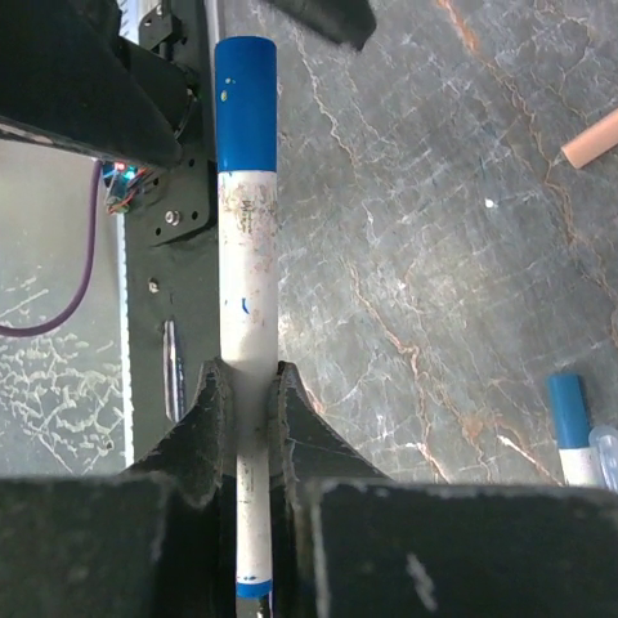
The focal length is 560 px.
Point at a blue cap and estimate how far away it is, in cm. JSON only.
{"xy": [564, 383], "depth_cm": 22.8}
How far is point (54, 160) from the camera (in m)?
0.542
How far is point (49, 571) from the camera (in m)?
0.031
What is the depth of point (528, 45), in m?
0.259
